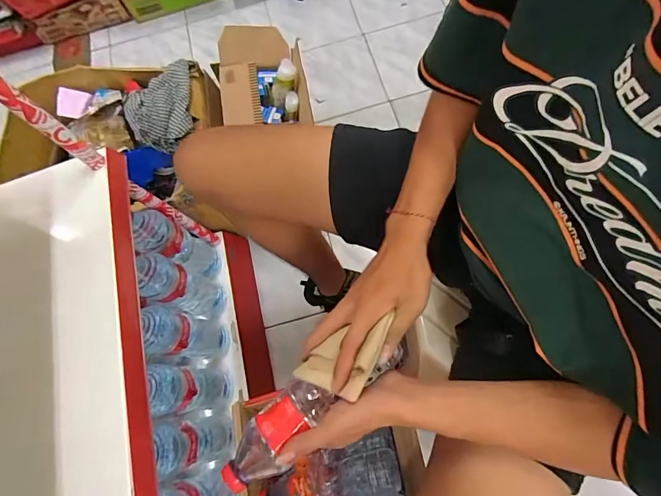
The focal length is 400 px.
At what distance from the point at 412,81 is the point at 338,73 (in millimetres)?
243

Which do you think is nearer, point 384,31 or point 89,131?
point 89,131

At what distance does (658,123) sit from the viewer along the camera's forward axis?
216 millimetres

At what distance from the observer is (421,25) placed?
53.91 inches

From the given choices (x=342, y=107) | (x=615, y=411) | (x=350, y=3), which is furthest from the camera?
(x=350, y=3)

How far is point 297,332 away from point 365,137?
0.648 meters

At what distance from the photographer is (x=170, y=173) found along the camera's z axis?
3.535 ft

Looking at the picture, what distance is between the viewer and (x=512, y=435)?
35.1 centimetres

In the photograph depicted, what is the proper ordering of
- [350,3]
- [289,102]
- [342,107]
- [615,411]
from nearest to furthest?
[615,411] → [289,102] → [342,107] → [350,3]

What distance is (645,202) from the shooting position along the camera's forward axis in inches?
9.89

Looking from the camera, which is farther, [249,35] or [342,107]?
[342,107]

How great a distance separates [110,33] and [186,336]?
142.3cm

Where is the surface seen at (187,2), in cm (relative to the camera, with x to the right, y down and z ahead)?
(-55.0, -94.6, 156.8)

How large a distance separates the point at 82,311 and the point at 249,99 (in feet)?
2.032

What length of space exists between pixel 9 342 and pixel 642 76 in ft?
2.944

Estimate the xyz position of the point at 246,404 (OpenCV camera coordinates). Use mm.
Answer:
(-133, 249, 625)

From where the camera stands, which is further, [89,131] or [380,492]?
[89,131]

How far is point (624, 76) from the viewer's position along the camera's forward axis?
0.717 ft

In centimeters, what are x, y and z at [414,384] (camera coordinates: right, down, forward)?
(8.6, 14.0, 40.0)

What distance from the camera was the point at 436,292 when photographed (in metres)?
0.571

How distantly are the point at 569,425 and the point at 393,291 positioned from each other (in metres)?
0.191

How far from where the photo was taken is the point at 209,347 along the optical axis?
87.8 centimetres

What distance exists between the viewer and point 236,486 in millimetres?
403
